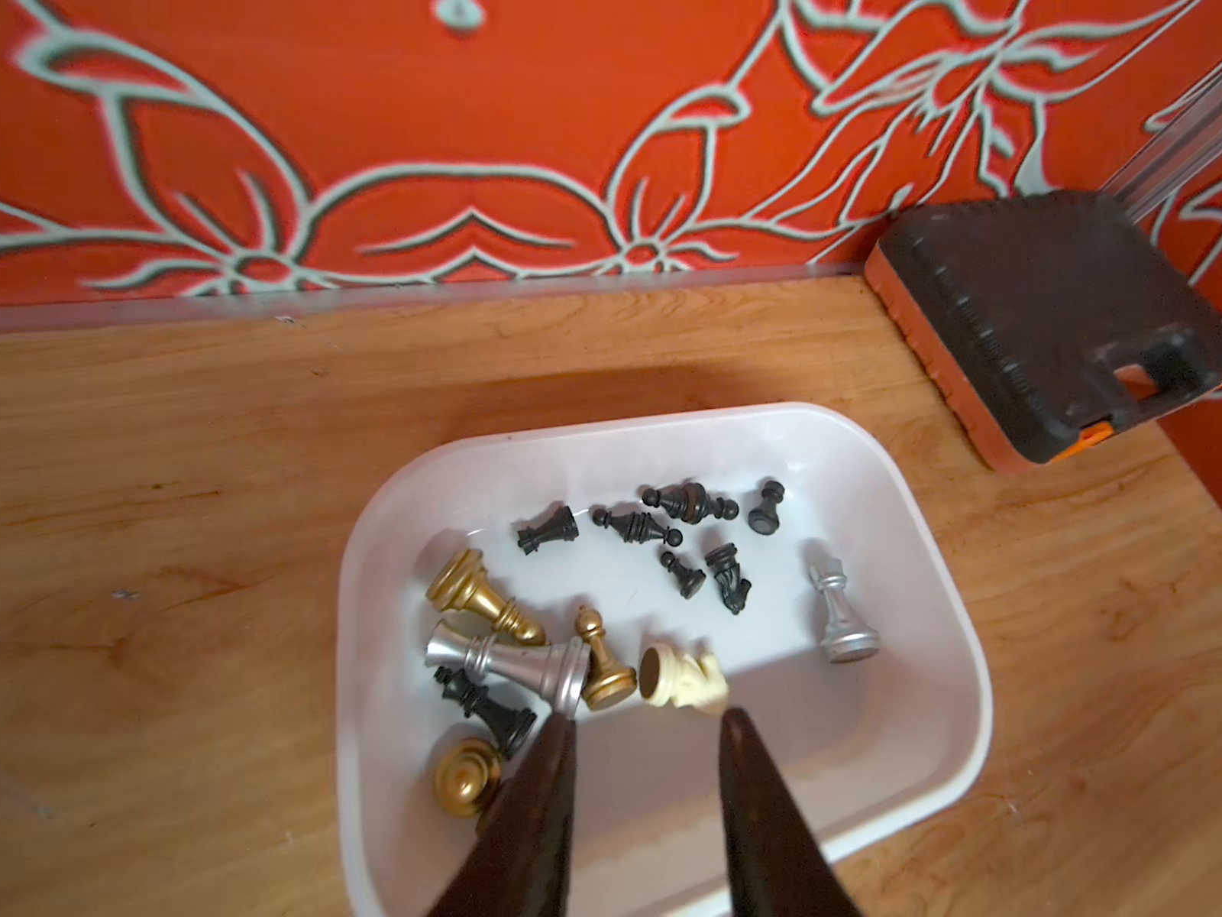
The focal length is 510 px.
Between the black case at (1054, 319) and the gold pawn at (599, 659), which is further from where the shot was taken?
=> The black case.
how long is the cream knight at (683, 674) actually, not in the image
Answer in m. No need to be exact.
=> Roughly 0.04 m.
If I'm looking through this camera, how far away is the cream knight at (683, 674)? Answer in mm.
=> Roughly 231 mm.
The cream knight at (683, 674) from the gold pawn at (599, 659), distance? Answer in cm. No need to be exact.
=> Roughly 4 cm.
